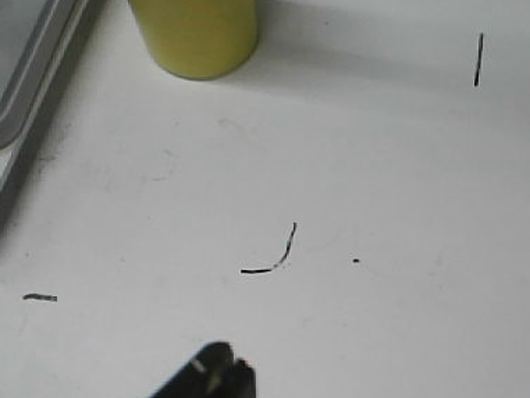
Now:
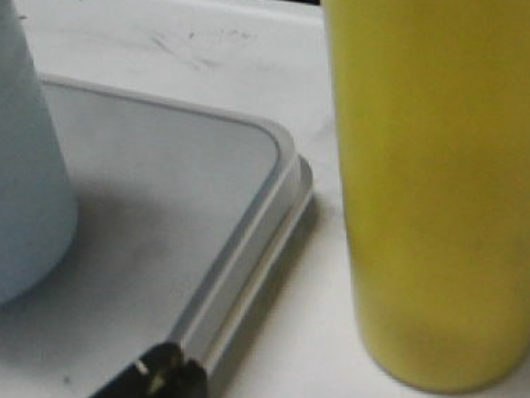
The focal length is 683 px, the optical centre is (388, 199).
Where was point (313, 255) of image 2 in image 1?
[114, 2]
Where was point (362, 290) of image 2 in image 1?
[141, 21]
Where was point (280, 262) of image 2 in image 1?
[91, 8]
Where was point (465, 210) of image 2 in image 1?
out of view
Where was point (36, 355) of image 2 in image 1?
out of view
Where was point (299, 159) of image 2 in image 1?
out of view
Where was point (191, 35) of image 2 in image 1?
out of view
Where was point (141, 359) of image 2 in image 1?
on the gripper
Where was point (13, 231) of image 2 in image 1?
out of view
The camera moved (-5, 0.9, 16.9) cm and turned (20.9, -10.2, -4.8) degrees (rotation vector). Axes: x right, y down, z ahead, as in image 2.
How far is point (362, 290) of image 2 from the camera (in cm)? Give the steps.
In image 1: (141, 21)
Lens distortion: small
Without the rotation = (141, 21) rotated by (-20.9, 10.2, 4.8) degrees = (282, 263)
Shift in x = 282 - 362 = -80 px
Pixels from centre = 282 - 388 = -106 px
Depth = (focal length * move right - pixels from centre * move ahead) / shift = (683 * (-5) - (-106) * 16.9) / (-80) = (-3415 - (-1791.4)) / (-80) = -1623.6 / (-80) = 20.3 cm
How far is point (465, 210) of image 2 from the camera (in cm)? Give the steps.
In image 1: out of view, so can't triangulate
Depth by eye ~ 16.3 cm
